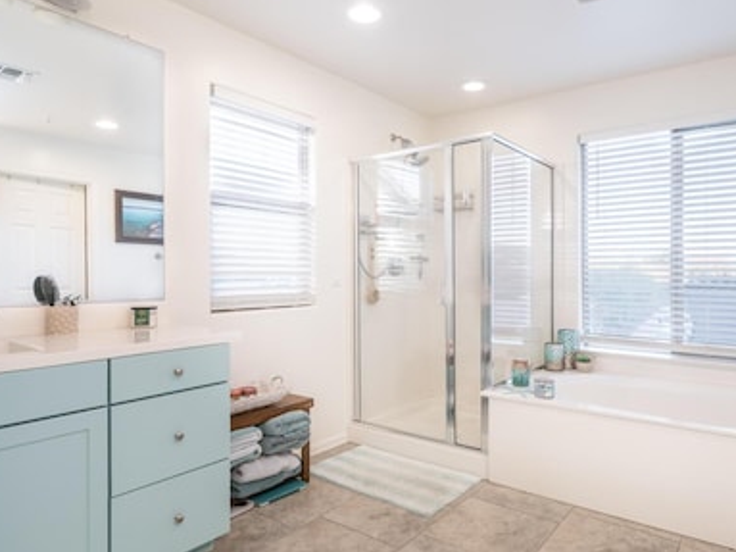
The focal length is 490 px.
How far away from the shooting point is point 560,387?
123 inches

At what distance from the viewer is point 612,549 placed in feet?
6.62

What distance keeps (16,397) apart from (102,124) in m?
1.30

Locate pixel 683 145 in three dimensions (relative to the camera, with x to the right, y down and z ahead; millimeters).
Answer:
(2075, -856, 3085)

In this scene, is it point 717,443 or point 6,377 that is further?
point 717,443

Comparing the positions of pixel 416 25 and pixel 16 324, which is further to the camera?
pixel 416 25

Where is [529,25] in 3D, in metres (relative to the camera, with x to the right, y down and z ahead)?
(0.88, -1.34, 2.60)

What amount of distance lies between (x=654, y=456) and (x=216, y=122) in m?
2.79

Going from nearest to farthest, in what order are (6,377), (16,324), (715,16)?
1. (6,377)
2. (16,324)
3. (715,16)

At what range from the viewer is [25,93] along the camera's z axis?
2099 mm

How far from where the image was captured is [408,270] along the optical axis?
3.41 meters

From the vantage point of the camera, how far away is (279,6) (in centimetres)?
251

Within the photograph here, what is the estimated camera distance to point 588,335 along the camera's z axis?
3.45m

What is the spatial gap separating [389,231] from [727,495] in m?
2.38

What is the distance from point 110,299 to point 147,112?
89 cm

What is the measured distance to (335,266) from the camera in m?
3.38

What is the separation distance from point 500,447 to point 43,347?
7.24 ft

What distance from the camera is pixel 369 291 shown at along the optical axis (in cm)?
349

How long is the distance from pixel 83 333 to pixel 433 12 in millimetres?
2220

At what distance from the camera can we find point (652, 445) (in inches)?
87.1

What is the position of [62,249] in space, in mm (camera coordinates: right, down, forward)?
(-1269, -111, 2164)

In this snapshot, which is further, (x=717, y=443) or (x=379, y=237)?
(x=379, y=237)

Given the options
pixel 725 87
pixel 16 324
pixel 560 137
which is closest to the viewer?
pixel 16 324
